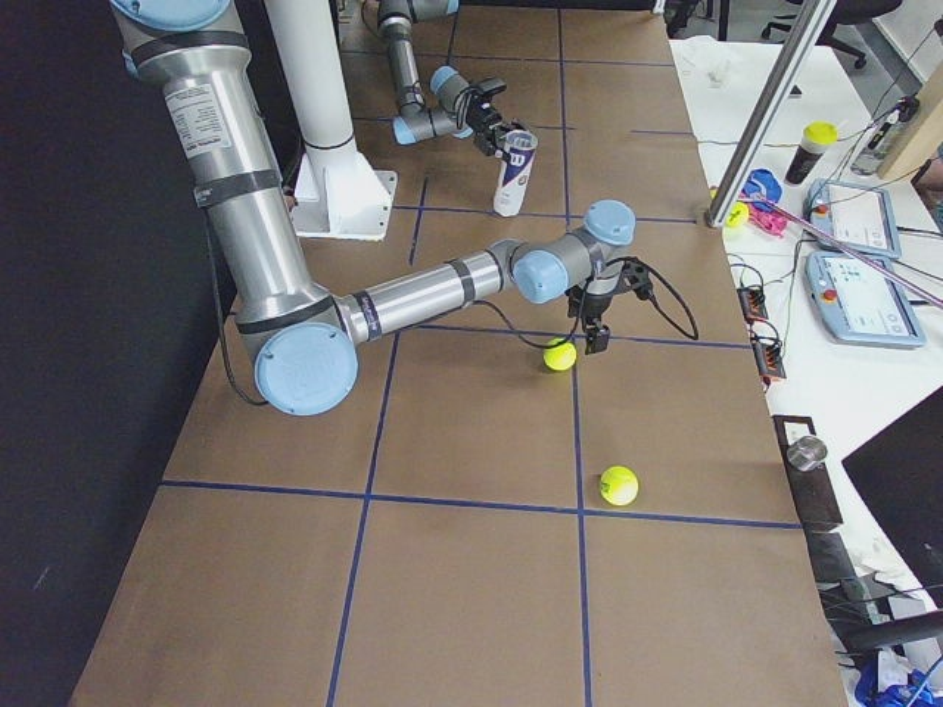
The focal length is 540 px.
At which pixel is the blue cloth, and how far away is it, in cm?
(762, 187), 167.1 cm
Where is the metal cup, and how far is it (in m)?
(803, 454), 1.079 m
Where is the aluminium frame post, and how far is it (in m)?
(808, 27), 1.023 m
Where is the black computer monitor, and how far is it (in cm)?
(899, 475), 88.6 cm
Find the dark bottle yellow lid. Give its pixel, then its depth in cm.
(818, 134), 156.0 cm
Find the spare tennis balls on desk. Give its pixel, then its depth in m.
(737, 217), 1.553 m
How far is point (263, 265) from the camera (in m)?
0.611
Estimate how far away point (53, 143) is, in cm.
79.6
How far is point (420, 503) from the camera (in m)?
1.014
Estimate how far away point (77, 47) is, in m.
0.822
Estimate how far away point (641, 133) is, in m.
1.683
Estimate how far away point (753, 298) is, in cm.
137.9
